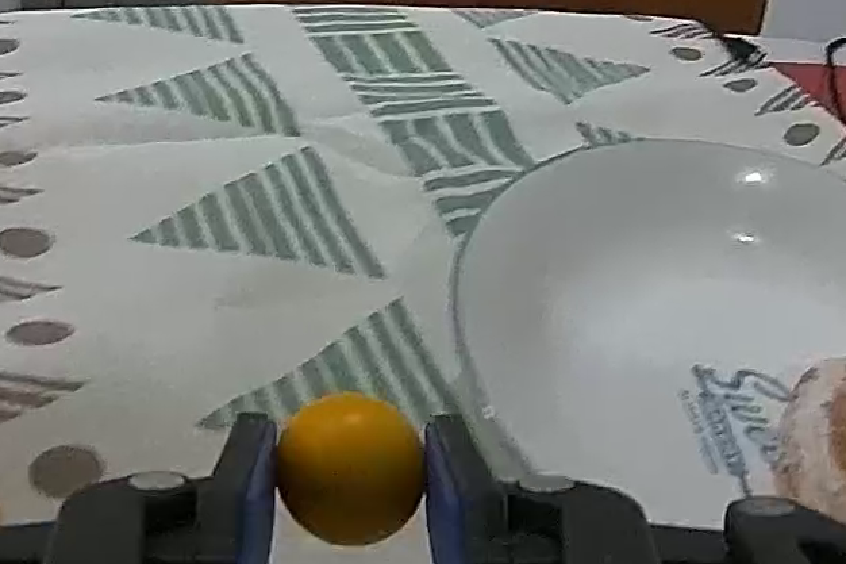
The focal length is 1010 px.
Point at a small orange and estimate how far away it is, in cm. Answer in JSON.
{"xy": [346, 459], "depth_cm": 13.6}
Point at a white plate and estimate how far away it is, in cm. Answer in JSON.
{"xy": [646, 295], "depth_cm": 31.7}
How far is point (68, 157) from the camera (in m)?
0.346
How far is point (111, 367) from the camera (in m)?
0.265
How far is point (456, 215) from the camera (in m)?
0.346
